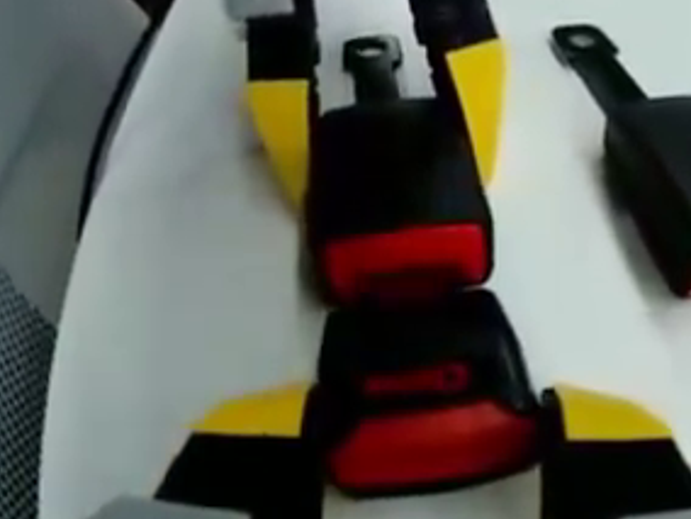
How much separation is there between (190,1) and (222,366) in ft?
0.944

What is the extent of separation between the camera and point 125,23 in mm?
289

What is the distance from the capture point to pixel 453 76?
15.7cm

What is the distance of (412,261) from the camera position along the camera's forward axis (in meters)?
0.134

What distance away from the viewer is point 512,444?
0.104 meters

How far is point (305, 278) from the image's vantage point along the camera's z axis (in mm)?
167

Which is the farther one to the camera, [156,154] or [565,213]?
[156,154]

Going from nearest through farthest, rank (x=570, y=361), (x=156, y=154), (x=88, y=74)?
(x=570, y=361) < (x=156, y=154) < (x=88, y=74)

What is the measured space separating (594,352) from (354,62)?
0.168m

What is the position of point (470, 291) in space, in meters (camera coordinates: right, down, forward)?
(0.032, 0.009, 0.132)

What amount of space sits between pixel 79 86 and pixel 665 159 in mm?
280

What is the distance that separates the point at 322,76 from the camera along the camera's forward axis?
0.236 m

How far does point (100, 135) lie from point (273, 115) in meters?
0.135

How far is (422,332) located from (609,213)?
0.278 feet

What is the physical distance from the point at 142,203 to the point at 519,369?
0.529ft

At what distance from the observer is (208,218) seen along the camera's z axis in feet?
0.629

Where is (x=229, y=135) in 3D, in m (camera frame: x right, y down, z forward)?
(-0.052, -0.053, 0.220)

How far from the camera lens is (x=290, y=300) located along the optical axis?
0.536 ft

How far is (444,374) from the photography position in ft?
0.366

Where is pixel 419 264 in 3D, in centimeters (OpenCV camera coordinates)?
(1.9, 0.1, 13.4)

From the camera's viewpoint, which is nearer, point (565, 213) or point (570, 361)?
point (570, 361)

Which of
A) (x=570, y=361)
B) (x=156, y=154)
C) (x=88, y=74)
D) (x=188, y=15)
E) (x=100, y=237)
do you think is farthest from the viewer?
(x=188, y=15)

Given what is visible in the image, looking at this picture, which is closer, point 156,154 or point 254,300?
point 254,300
